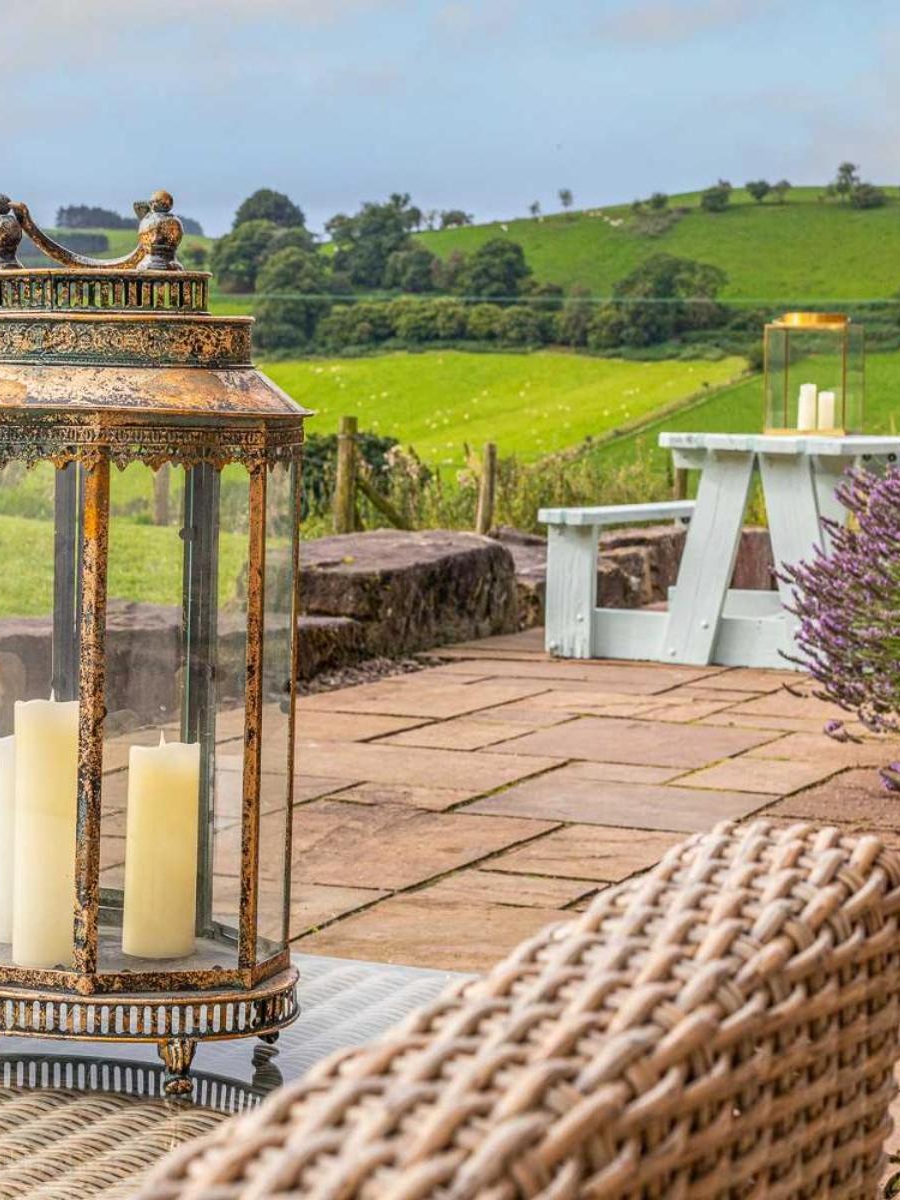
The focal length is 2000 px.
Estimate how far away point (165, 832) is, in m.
1.952
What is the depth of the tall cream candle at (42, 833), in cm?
192.1
